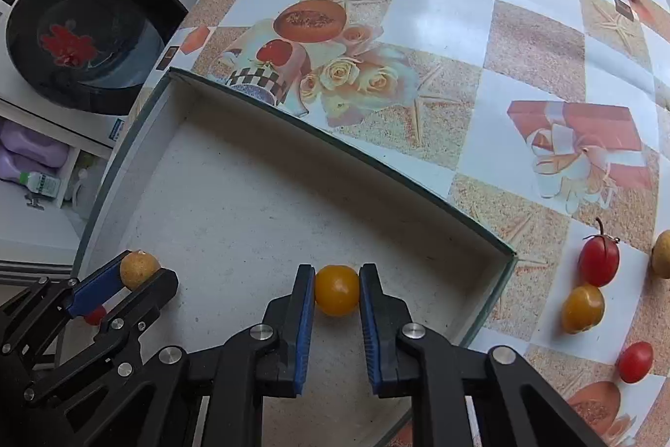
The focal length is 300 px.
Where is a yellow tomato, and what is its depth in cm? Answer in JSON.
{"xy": [337, 289], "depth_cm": 11.2}
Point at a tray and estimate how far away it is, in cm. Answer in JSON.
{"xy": [343, 146], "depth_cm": 11.7}
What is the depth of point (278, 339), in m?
0.07
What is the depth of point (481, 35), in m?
0.14
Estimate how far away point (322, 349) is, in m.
0.13
